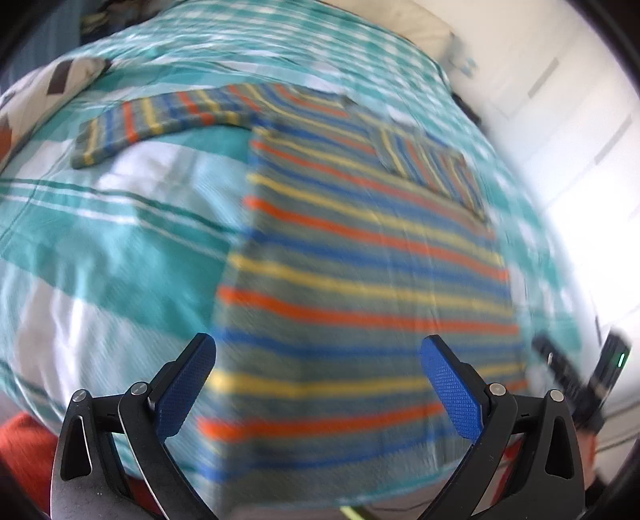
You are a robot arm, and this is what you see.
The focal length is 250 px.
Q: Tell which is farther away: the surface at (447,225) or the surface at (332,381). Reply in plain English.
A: Probably the surface at (447,225).
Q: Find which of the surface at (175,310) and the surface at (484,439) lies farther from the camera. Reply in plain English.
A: I'd go with the surface at (175,310).
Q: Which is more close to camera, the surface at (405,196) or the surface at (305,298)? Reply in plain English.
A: The surface at (305,298) is nearer.
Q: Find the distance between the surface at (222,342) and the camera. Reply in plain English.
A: 5.1 in.
